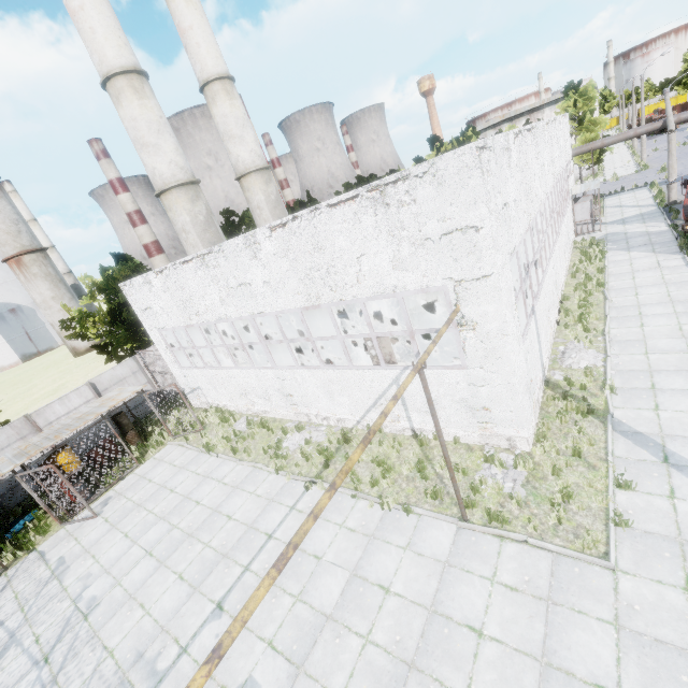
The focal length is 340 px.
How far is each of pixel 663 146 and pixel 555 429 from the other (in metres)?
57.6

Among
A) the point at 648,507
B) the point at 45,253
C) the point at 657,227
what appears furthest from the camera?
the point at 45,253

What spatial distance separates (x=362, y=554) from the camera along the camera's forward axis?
8609 millimetres

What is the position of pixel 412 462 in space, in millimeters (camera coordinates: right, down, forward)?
(2063, 3591, 10398)

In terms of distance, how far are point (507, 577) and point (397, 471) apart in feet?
13.4

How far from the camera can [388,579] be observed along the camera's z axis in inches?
308

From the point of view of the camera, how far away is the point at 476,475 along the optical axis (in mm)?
9430

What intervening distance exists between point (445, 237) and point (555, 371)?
7.64 metres

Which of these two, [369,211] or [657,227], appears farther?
[657,227]

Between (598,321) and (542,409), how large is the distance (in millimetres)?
6093

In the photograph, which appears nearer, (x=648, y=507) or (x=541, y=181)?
(x=648, y=507)

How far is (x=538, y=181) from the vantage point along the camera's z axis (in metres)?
12.7

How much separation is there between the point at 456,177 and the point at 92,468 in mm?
21126

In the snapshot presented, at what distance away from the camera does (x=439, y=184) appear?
7449 millimetres

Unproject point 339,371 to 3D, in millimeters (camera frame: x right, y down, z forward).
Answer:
(-172, 974, 12227)

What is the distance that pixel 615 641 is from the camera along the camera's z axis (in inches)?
224

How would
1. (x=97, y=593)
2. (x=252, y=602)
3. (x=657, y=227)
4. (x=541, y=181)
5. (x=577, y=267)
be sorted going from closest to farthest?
(x=252, y=602) < (x=97, y=593) < (x=541, y=181) < (x=577, y=267) < (x=657, y=227)

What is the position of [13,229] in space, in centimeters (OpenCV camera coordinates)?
(-4853, -1681, 5050)

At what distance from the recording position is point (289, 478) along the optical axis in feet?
38.6

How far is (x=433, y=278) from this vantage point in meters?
8.59

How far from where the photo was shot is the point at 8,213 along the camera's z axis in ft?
165

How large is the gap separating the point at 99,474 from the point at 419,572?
54.0 ft

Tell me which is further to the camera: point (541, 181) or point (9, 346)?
point (9, 346)
